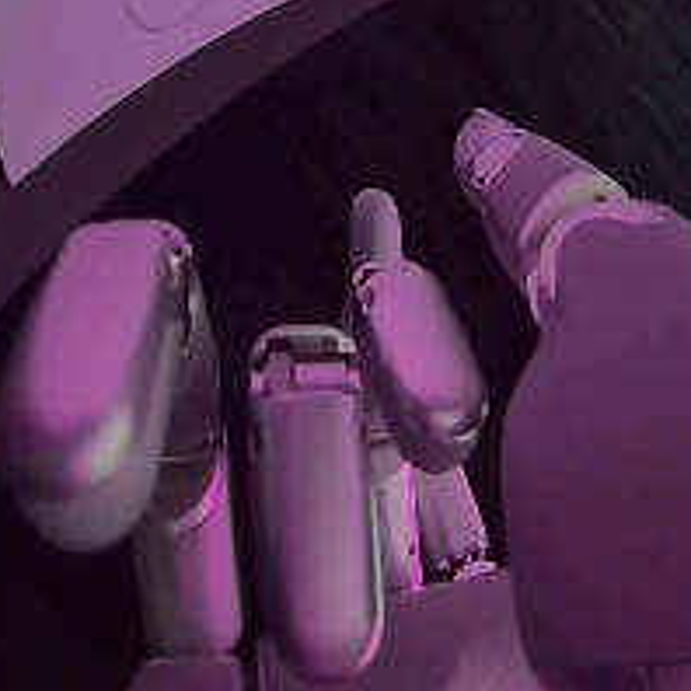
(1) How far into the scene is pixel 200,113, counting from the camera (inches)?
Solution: Looks like 11.7 inches.
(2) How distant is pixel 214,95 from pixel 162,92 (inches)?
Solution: Close to 2.1 inches.
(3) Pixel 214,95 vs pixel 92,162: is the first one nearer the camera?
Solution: no
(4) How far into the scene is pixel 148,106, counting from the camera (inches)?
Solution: The depth is 9.7 inches.
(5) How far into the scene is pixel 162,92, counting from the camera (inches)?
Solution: It's about 9.8 inches away.
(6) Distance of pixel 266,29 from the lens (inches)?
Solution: The camera is 11.4 inches from pixel 266,29.
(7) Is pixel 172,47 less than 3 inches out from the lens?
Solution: no
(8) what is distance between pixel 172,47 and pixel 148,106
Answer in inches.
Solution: My estimate is 2.0 inches.
